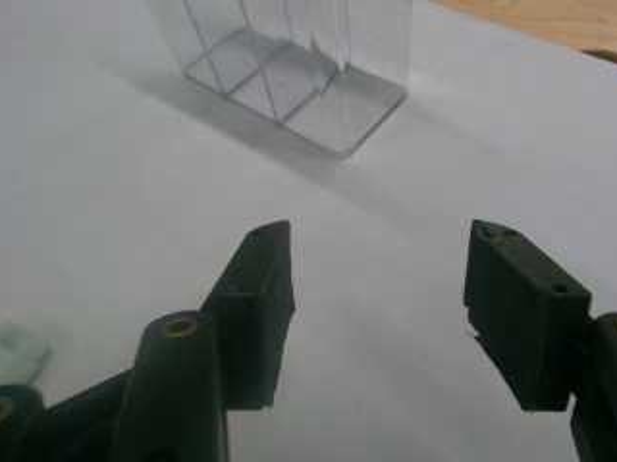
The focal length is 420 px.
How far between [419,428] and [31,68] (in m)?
0.311

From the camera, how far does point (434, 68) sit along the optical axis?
226 mm

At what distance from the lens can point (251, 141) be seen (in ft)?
0.714

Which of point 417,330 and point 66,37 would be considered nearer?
point 417,330

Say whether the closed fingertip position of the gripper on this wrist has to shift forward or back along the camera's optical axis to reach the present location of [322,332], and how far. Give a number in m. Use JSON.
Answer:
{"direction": "forward", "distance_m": 0.046}

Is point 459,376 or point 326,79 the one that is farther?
point 326,79

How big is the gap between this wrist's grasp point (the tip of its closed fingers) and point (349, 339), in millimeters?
55

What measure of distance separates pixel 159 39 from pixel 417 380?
26.3 centimetres

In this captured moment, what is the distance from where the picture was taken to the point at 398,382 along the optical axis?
0.143 m

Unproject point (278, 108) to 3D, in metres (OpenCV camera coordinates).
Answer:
(-0.014, -0.061, 0.210)

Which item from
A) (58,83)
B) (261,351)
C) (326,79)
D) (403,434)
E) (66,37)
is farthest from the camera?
(66,37)

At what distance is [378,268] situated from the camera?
6.60 inches

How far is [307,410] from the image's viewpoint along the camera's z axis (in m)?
0.144

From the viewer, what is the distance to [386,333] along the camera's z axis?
15.3cm

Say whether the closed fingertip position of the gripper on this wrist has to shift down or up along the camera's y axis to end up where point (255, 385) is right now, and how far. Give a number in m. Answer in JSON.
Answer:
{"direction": "down", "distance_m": 0.021}

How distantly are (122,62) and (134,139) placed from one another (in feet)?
0.242

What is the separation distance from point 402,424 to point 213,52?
7.38 inches

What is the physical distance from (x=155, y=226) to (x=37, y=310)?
5.8cm

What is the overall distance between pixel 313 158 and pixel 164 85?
0.367 feet

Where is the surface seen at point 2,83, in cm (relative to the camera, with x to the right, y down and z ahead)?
(-19.2, -9.3, 27.9)

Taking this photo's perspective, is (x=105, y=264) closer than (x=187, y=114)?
Yes

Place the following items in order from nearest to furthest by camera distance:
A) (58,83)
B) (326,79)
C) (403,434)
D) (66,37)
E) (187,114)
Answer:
(403,434) < (326,79) < (187,114) < (58,83) < (66,37)

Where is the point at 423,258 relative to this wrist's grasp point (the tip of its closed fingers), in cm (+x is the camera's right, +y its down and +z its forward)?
(2.8, 0.5, 5.5)

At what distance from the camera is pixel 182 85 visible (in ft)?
0.825

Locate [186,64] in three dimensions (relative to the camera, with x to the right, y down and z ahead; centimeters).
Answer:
(-6.9, -9.5, 24.5)

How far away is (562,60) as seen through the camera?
0.213 meters

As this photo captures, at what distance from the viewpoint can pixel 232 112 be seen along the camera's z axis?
23.2 centimetres
